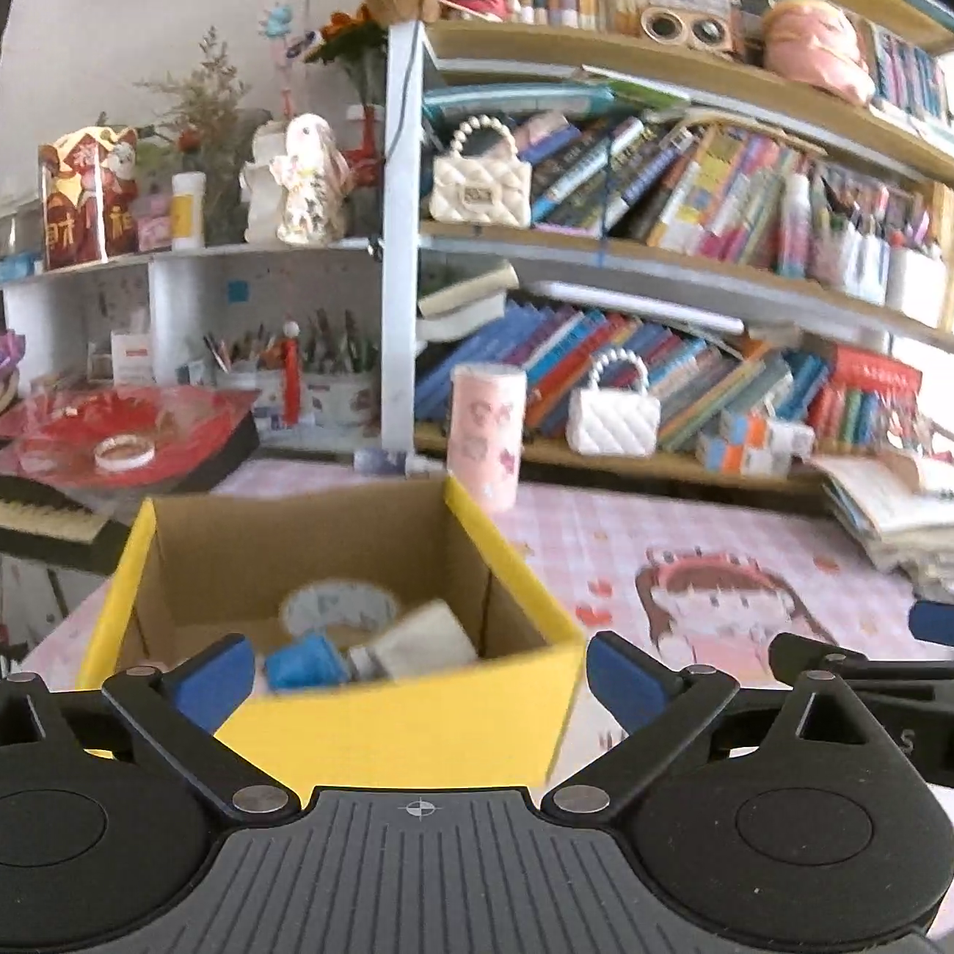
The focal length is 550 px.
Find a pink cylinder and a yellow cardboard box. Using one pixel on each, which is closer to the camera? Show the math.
Pink cylinder: at (488, 409), depth ≈ 57.7 cm
Yellow cardboard box: at (207, 568), depth ≈ 39.8 cm
Depths: 39.8 < 57.7
Closer to the camera: yellow cardboard box
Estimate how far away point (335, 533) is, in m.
0.414
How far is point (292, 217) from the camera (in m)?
0.587
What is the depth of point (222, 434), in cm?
66.5
